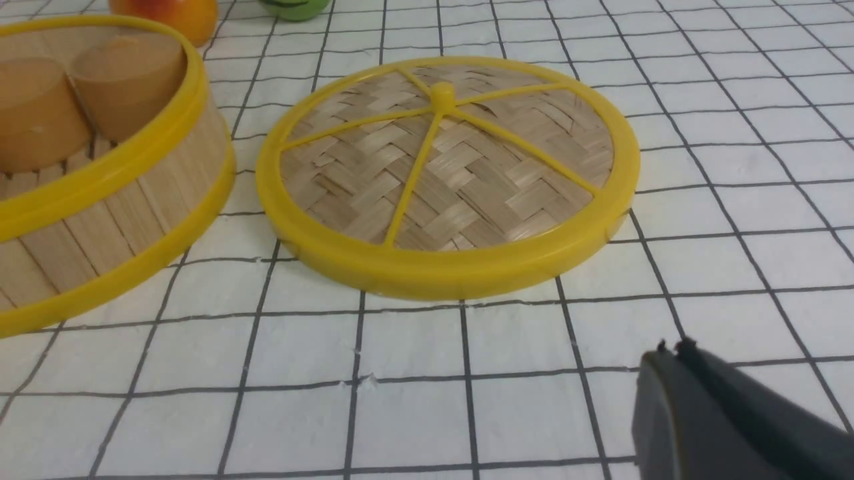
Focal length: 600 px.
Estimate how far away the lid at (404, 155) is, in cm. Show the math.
True size: about 21.3 cm
Opposite edges: (261, 160), (636, 149)
Apparent size = sqrt((636 - 261)^2 + (160 - 149)^2) = 375 px
Distance = focal length * true size / apparent size = 600 * 21.3 / 375 = 34.1 cm
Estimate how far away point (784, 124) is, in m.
0.377
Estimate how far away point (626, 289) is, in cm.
28.5
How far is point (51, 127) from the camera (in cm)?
34.3
